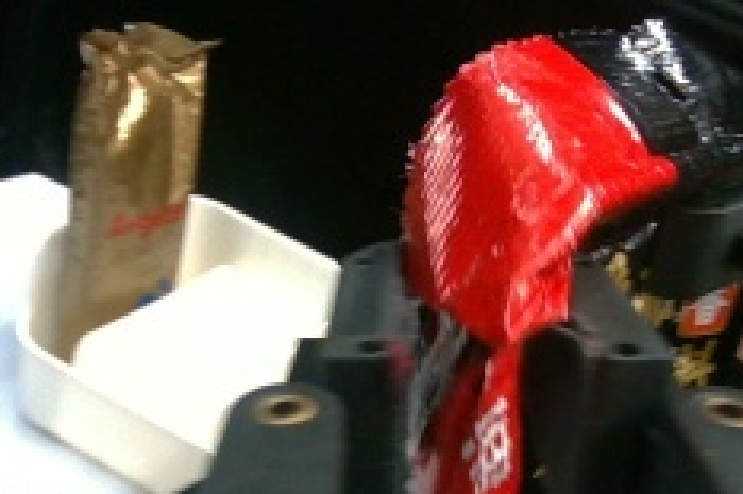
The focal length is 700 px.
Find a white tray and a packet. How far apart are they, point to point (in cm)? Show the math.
White tray: at (132, 403), depth ≈ 30.0 cm
Packet: at (141, 84), depth ≈ 31.5 cm
Offset across the image ≈ 14.3 cm
Depth offset = 31.5 - 30.0 = 1.5 cm
Total distance = √(offset across the image² + depth offset²) = √(14.3² + 1.5²) = 14.4 cm
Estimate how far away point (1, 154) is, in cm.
130.7
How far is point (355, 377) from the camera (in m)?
0.079
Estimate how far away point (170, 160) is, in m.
0.342
